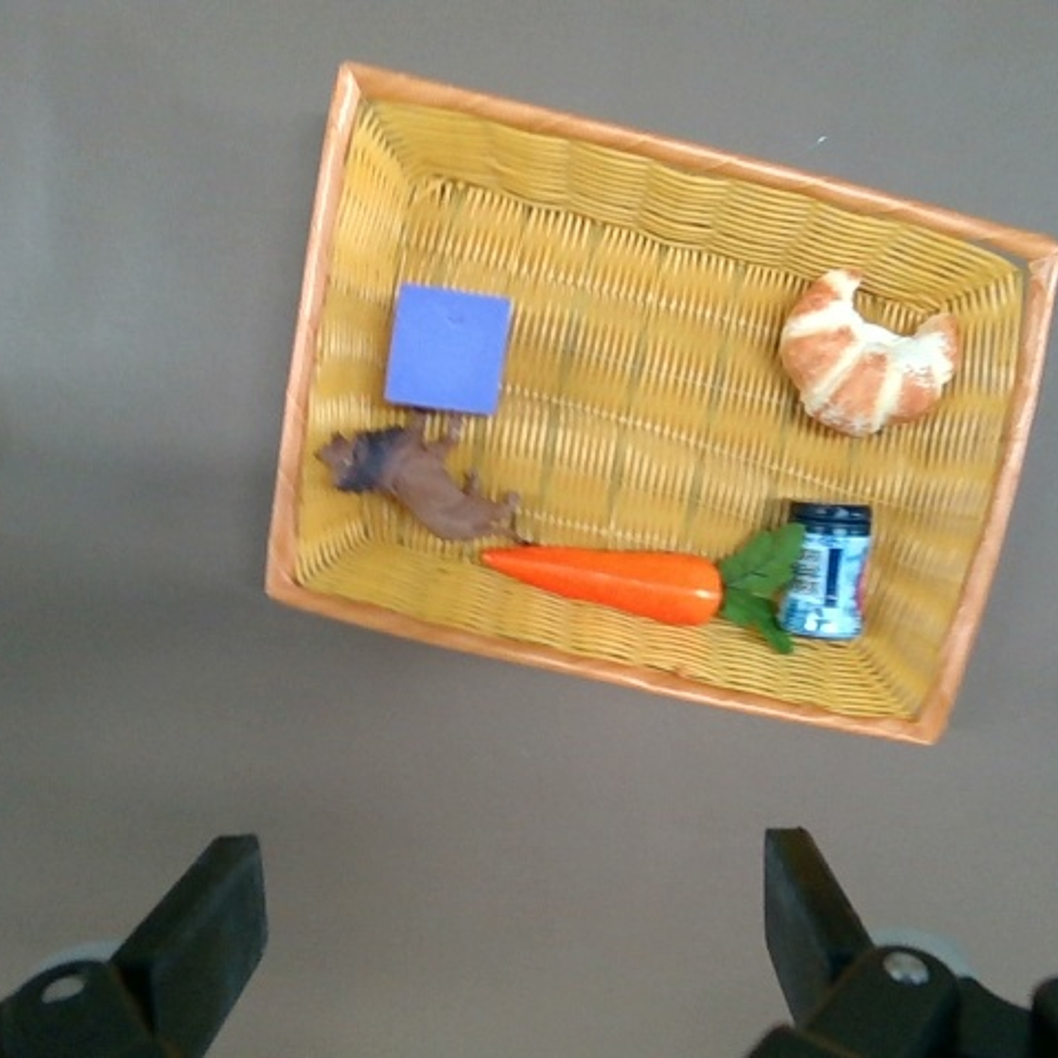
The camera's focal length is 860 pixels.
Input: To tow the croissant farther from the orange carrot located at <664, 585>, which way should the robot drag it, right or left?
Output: right
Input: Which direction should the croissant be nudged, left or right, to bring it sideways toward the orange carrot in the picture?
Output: left
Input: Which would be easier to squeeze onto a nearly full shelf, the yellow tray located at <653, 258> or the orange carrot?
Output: the orange carrot
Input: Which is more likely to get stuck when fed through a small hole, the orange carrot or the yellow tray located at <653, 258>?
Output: the yellow tray
